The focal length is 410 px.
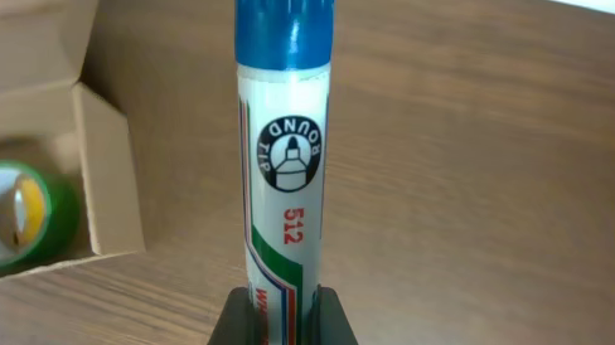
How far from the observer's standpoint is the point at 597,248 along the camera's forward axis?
41.0 centimetres

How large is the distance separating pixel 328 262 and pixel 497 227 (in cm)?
16.8

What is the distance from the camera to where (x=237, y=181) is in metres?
0.40

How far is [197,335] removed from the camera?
1.241ft

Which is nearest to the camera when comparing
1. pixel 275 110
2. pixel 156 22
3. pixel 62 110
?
pixel 275 110

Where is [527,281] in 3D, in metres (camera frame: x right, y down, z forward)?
(0.208, 0.103, 0.402)

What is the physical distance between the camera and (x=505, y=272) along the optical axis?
15.82 inches

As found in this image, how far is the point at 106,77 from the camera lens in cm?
41.3

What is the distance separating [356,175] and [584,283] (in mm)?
238

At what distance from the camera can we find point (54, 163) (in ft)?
1.30

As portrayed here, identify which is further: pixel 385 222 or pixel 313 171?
pixel 385 222

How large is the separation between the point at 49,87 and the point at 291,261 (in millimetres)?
318

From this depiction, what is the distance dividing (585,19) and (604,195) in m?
0.19

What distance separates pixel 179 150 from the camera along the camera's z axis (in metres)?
0.41

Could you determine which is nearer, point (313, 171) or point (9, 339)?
point (313, 171)

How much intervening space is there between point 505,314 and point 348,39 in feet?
1.02

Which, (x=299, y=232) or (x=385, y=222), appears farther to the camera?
(x=385, y=222)

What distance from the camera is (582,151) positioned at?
0.43 meters

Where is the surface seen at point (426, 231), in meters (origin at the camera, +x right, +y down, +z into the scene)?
(0.114, 0.056, 0.404)

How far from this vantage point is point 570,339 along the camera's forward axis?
0.40m

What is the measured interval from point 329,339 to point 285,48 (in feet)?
0.16

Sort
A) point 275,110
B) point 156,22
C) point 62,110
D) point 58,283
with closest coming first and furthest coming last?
point 275,110
point 62,110
point 58,283
point 156,22

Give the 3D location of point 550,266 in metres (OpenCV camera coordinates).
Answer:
(0.231, 0.089, 0.405)
